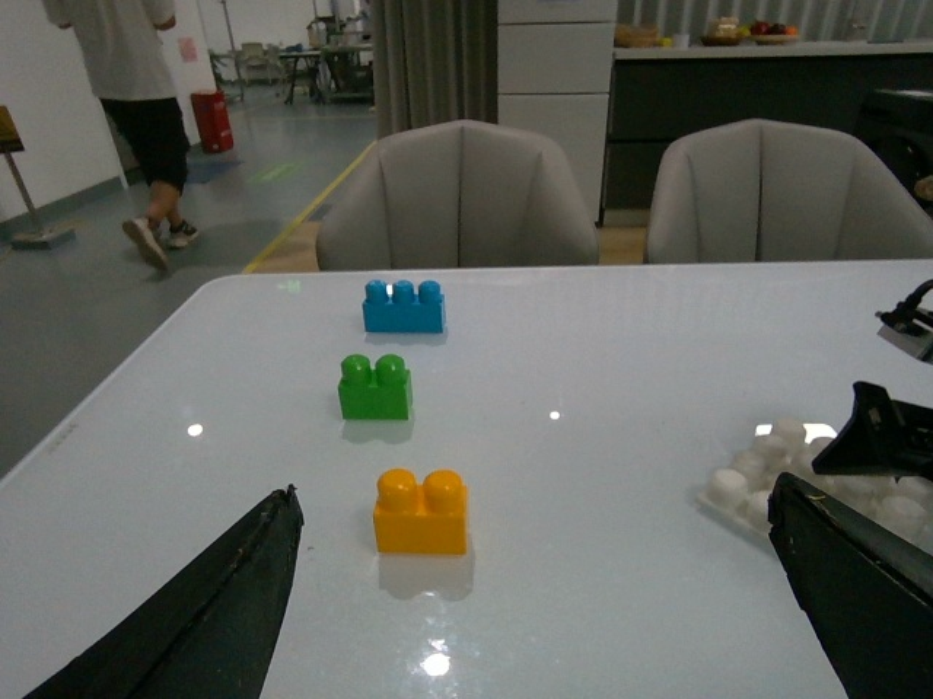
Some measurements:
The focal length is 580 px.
1. Distance the end effector must still advance to come level with the yellow block? Tell me briefly.
About 0.212 metres along the axis.
2. If I want the fingers aimed exactly at the yellow block, how do I shift them without going forward? Reply in plain English.
0.039 metres to the left and 0.220 metres down, then it's aligned.
